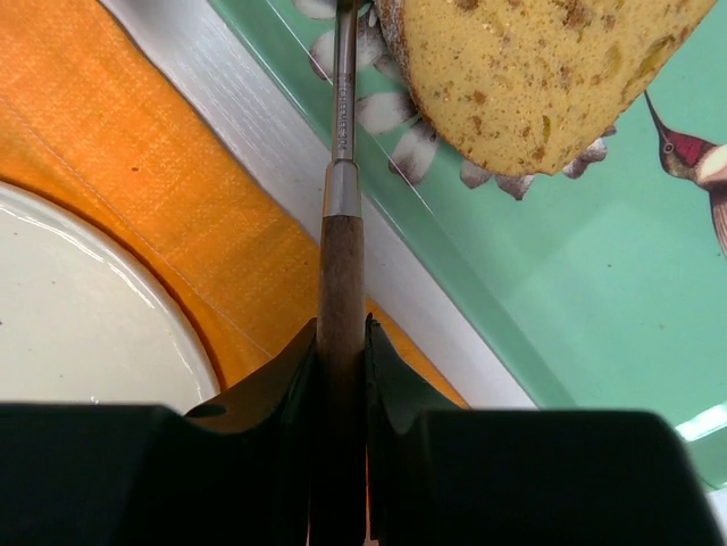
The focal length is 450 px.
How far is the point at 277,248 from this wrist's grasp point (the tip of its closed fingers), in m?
0.038

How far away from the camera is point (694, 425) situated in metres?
0.189

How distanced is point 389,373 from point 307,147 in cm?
9.0

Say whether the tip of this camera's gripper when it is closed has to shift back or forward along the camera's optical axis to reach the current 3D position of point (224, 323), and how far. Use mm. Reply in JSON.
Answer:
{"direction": "forward", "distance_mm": 21}

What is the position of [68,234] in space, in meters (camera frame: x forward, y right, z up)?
(0.156, -0.105, 0.016)

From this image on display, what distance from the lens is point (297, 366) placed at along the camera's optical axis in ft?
0.328

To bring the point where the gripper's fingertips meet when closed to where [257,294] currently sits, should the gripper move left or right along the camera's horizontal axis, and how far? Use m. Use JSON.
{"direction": "left", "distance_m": 0.033}

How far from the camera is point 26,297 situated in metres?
0.169

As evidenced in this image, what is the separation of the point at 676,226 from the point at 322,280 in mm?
131

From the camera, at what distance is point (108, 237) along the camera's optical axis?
15.8 cm

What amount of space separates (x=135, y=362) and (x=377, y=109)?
135 mm

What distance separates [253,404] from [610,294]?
5.69 inches

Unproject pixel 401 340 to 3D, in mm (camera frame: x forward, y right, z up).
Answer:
(176, 15, -24)

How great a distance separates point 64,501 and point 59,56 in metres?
0.157

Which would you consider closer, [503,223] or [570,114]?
[570,114]

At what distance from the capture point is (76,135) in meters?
0.147

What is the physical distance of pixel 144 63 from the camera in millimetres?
138

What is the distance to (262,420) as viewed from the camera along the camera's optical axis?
0.213ft

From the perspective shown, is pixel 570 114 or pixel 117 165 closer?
pixel 570 114

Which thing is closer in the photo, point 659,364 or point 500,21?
point 500,21

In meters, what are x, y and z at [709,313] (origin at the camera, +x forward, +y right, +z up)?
(0.169, 0.133, -0.013)

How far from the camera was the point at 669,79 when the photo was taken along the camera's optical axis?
0.138 meters

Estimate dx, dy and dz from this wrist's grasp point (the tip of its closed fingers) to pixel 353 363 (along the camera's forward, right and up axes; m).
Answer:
(-0.042, 0.004, -0.004)

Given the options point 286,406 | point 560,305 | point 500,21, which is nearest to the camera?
point 286,406

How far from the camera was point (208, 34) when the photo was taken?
0.140 meters

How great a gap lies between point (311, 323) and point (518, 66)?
0.091 metres

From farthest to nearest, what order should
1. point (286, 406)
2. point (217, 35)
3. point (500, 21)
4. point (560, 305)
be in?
point (560, 305)
point (217, 35)
point (500, 21)
point (286, 406)
